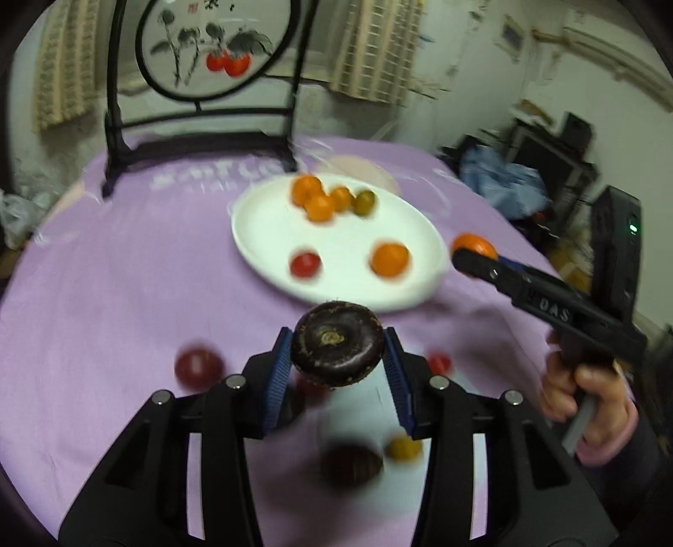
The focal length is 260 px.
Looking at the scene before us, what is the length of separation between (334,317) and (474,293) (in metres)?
0.252

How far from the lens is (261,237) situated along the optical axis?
0.916ft

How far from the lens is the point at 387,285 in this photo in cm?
26.6

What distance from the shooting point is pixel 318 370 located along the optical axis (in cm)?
9.8

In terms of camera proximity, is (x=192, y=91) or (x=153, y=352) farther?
(x=192, y=91)

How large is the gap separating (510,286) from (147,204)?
41.2 cm

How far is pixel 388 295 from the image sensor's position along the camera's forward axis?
25.6cm

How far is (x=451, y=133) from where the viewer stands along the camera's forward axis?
1.198 metres

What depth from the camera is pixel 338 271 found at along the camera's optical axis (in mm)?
270

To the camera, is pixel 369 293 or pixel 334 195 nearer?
pixel 369 293

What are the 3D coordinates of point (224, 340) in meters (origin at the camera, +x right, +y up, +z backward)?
(-0.091, -0.060, -0.191)

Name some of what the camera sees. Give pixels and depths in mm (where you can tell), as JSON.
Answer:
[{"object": "purple cloth", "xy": [105, 274]}, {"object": "dark round fruit", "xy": [337, 345], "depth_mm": 105}]

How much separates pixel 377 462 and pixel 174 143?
51.7cm

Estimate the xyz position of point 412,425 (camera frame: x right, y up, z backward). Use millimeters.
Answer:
(21, -45, -61)

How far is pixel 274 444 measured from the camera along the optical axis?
5.66 inches

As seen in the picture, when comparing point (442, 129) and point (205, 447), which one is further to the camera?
point (442, 129)

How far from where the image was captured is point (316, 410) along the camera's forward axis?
0.556ft

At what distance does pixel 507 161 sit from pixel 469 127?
1.068 feet
